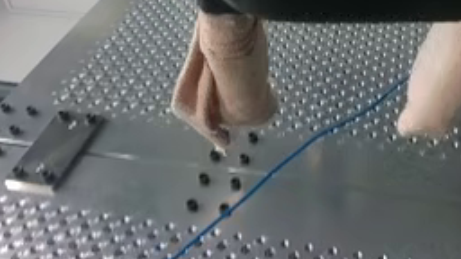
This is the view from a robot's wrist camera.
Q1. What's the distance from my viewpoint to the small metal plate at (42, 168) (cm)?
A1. 52.3 centimeters

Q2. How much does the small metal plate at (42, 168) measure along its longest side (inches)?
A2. 3.9 inches

